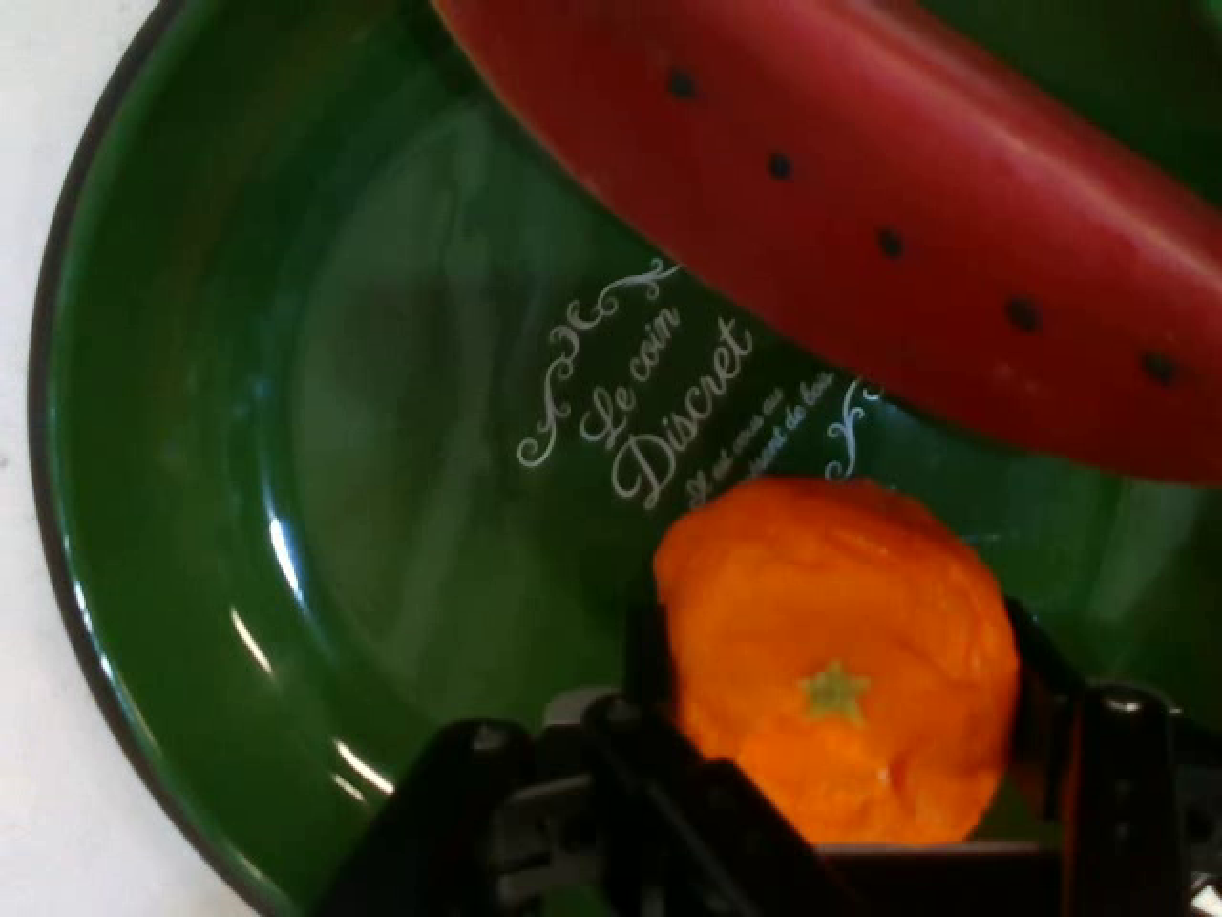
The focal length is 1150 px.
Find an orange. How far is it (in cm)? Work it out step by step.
Pixel: (846, 660)
Edges: (674, 661), (1016, 661)
Apparent span = 1016 - 674 = 342 px
Physical span ≈ 4.7 cm
Depth = focal length × physical span / apparent span = 1150 × 4.7 / 342 = 15.8 cm
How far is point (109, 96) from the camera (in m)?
0.194
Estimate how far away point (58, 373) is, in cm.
20.1
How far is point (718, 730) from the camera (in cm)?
16.0
